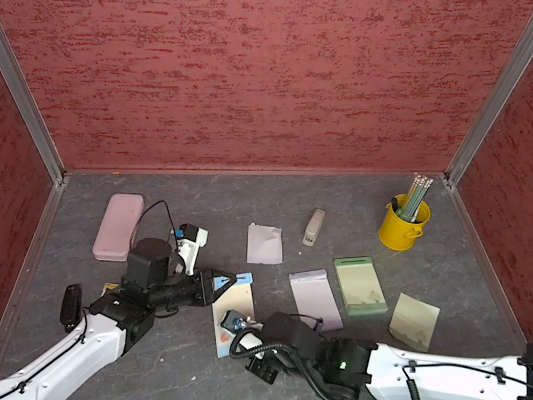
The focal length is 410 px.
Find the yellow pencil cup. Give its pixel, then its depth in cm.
(397, 233), 101.8 cm
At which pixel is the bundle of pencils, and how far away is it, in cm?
(419, 185), 97.9 cm
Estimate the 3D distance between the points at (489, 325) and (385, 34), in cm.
69.9
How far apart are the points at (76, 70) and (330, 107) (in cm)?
64.6
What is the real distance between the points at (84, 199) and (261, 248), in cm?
52.7
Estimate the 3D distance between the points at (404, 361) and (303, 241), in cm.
55.9
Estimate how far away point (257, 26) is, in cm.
90.9
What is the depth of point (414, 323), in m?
0.941
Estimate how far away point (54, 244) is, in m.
1.072
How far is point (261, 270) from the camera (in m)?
1.029
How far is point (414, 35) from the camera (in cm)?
93.5
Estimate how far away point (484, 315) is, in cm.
95.7
